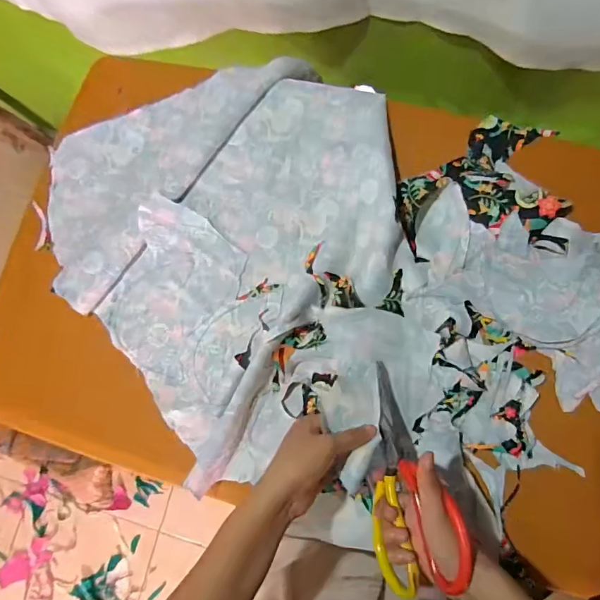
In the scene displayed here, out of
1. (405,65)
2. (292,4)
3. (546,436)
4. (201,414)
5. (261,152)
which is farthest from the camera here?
(405,65)

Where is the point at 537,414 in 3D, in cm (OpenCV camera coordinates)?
(25.0, 12.1, 41.9)

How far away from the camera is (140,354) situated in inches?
21.25

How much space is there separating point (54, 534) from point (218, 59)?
125.4 cm

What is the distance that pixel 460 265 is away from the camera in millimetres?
457

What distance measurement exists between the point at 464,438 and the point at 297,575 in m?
0.234

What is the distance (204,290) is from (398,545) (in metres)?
0.341

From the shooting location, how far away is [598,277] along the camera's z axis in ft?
1.345

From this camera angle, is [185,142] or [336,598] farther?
[185,142]

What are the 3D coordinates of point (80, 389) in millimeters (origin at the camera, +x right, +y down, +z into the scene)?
(-307, 133, 692)

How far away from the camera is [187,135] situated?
1.863ft

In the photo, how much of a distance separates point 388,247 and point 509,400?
0.207m

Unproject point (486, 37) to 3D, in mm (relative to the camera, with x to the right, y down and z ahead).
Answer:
(261, -361, 595)

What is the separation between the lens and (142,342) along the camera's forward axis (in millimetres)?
542

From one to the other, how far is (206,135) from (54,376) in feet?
1.255

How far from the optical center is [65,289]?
55.0cm

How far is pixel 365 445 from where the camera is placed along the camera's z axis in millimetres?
404

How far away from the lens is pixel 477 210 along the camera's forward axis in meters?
0.452

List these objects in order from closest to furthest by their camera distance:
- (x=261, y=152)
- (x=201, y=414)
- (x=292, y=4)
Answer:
1. (x=201, y=414)
2. (x=261, y=152)
3. (x=292, y=4)

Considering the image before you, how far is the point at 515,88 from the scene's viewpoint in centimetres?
68.7

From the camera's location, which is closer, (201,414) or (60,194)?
(201,414)

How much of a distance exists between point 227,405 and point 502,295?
1.026ft
